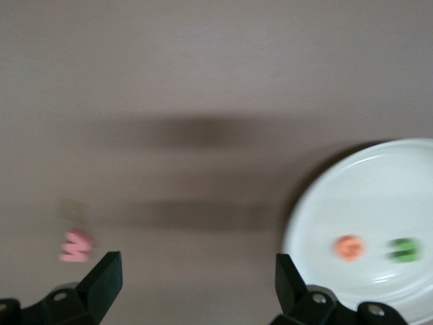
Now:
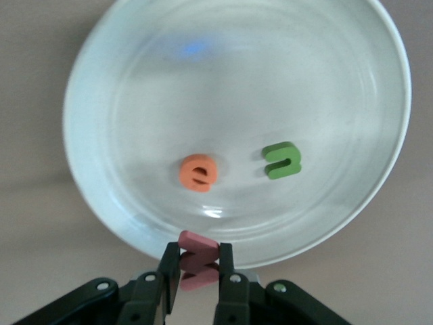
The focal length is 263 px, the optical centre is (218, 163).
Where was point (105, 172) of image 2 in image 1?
[298, 234]
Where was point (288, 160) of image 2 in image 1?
[409, 249]
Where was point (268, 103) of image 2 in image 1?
[405, 210]
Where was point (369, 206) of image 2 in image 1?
out of view
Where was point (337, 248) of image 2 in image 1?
out of view
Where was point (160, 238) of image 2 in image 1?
hidden
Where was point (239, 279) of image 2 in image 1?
on the gripper
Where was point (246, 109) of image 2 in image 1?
[391, 211]
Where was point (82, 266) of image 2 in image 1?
[232, 302]
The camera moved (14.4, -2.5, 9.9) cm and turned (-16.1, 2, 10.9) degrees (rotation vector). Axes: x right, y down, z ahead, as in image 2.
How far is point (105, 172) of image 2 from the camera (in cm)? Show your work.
Same point in image 1: (298, 234)
Lens distortion: small
Without the rotation = (298, 234) rotated by (16.1, -2, -10.9) degrees = (291, 144)
Shift in x = 291 − 105 = 186 px
Pixels from centre = 291 − 218 = 73 px
Depth = (focal length × move right − pixels from centre × move ahead) ÷ shift = (263 × 14.4 − 73 × 9.9) ÷ 186 = (3787.2 − 722.7) ÷ 186 = 3064.5 ÷ 186 = 16.5 cm
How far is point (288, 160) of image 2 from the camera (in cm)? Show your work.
Same point in image 1: (409, 249)
Lens distortion: small
Without the rotation = (409, 249) rotated by (16.1, -2, -10.9) degrees = (395, 137)
Shift in x = 395 − 288 = 107 px
Pixels from centre = 395 − 218 = 177 px
Depth = (focal length × move right − pixels from centre × move ahead) ÷ shift = (263 × 14.4 − 177 × 9.9) ÷ 107 = (3787.2 − 1752.3) ÷ 107 = 2034.9 ÷ 107 = 19.0 cm
